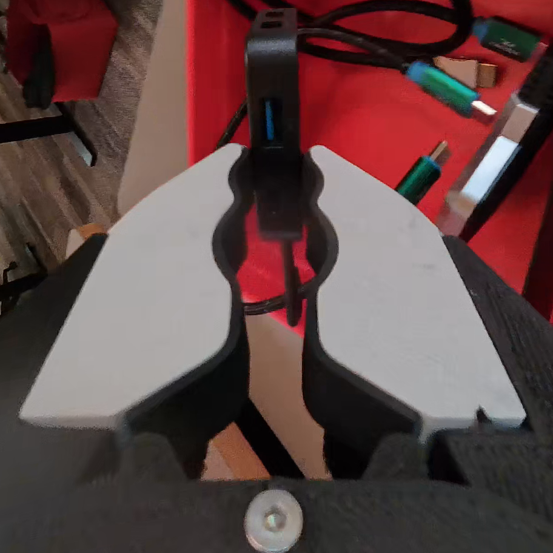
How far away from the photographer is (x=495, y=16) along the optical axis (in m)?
0.23

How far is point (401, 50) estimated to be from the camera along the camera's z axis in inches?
9.68

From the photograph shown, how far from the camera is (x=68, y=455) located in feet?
0.21

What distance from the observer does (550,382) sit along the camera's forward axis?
72 millimetres

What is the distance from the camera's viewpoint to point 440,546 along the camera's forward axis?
0.177ft

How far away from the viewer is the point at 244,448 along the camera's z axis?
541mm

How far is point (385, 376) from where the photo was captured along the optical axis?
7.2 cm

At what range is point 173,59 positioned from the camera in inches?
17.97

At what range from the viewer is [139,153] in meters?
0.56
